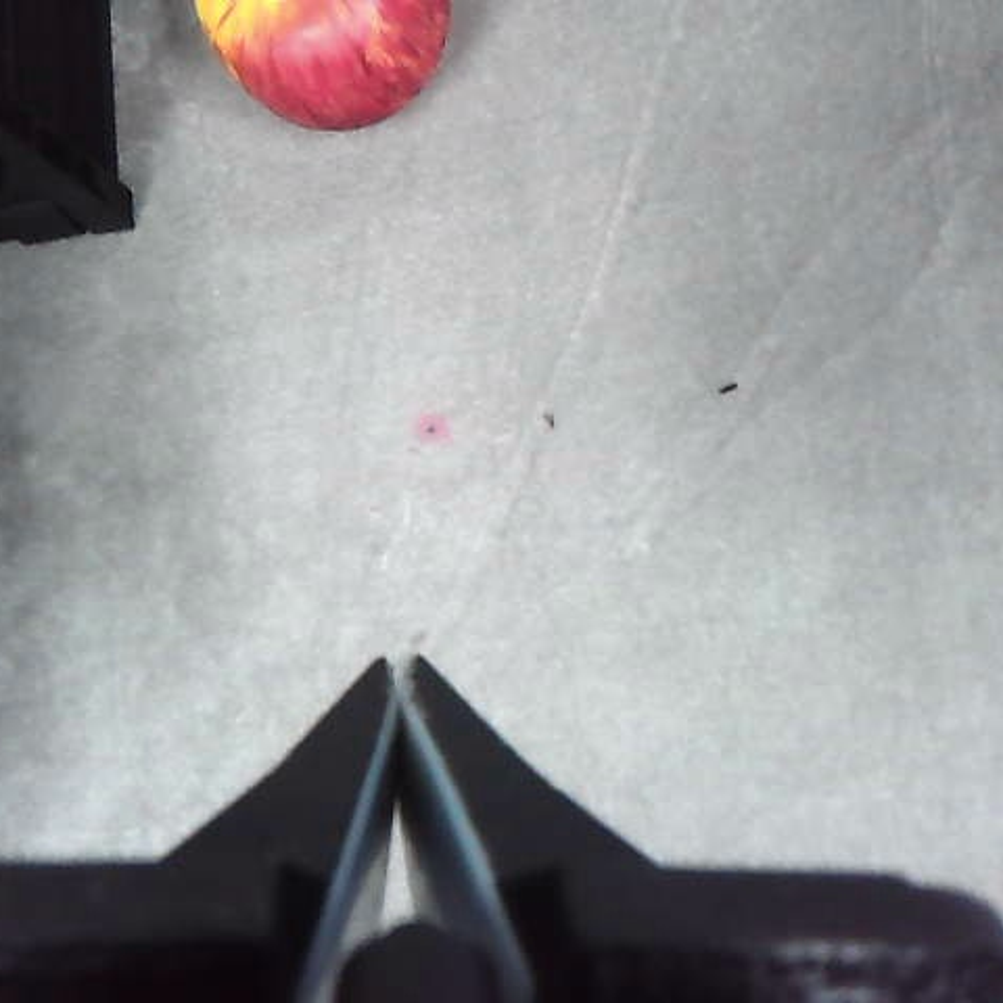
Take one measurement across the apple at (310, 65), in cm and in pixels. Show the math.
True size ≈ 6.2 cm
Edges: (224, 65), (437, 65)
Size in the image = 437 - 224 = 213 px
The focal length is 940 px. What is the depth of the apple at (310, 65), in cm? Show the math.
Distance = focal length × true size / size in the image = 940 × 6.2 / 213 = 27.4 cm
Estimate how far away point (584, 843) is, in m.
0.083
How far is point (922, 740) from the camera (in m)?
0.260
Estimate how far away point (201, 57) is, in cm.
33.0
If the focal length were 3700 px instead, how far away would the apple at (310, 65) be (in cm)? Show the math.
Distance = focal length × true size / size in the image = 3700 × 6.2 / 213 = 107.7 cm
